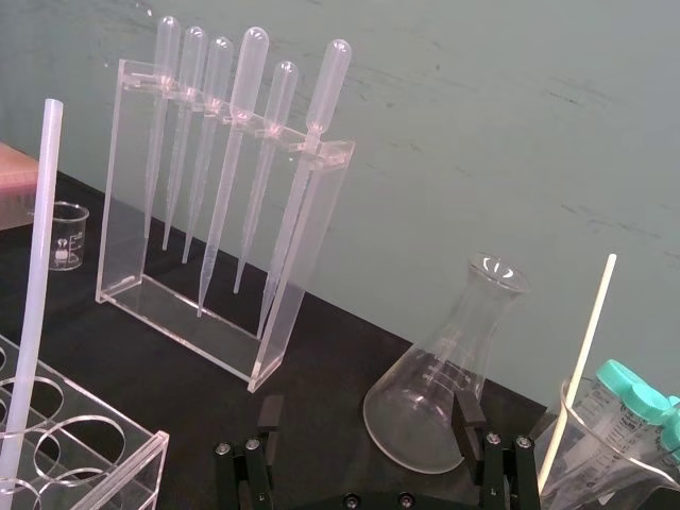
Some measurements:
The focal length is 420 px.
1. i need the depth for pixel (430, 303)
69.3 centimeters
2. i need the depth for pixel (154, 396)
27.7 centimeters
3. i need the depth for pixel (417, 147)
62.5 centimeters
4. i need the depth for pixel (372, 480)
27.4 centimeters
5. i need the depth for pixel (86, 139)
82.8 centimeters
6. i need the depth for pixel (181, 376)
29.8 centimeters
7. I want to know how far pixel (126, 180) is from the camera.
30.3 centimeters
